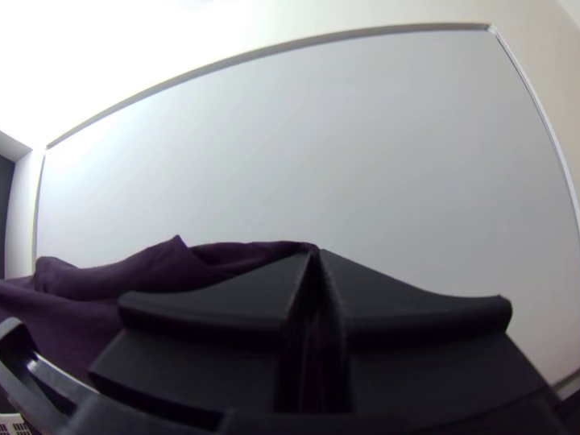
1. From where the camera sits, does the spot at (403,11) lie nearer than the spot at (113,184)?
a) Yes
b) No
a) Yes
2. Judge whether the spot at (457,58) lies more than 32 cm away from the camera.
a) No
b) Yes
b) Yes
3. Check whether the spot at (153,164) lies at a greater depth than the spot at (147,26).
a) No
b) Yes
a) No
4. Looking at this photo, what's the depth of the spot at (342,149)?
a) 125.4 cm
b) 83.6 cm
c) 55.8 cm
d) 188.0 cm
c) 55.8 cm
